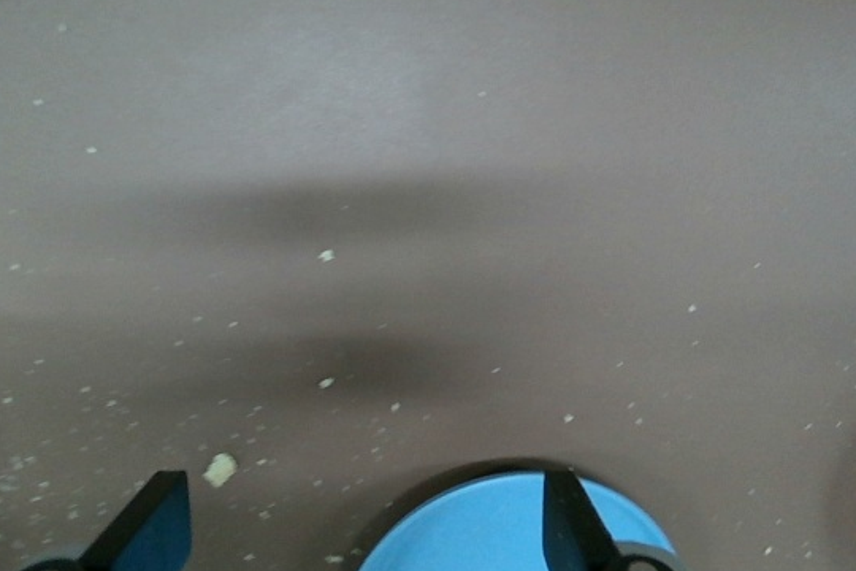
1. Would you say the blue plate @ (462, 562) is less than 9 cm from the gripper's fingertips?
no
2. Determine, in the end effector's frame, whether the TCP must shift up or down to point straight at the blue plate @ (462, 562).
down
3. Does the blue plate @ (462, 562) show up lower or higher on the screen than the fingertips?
lower
